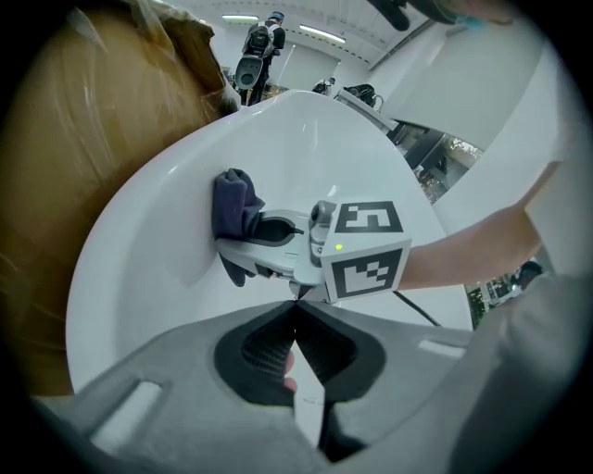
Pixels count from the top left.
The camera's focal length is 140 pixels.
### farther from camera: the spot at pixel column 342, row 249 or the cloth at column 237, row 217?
Between the spot at pixel column 342, row 249 and the cloth at column 237, row 217, the one lying at greater depth is the cloth at column 237, row 217.

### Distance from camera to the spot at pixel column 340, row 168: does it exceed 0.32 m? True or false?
true

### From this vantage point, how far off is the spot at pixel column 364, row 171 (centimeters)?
Along the camera's viewing axis, the spot at pixel column 364, row 171 is 73.6 cm out.

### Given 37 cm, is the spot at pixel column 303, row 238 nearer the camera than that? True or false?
true

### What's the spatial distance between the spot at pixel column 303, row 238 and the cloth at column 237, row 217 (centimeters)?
Going straight from the spot at pixel column 303, row 238 to the cloth at column 237, row 217 covers 7.3 cm.

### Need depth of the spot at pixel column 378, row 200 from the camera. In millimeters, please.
The camera sees the spot at pixel column 378, row 200 at a depth of 128 mm.

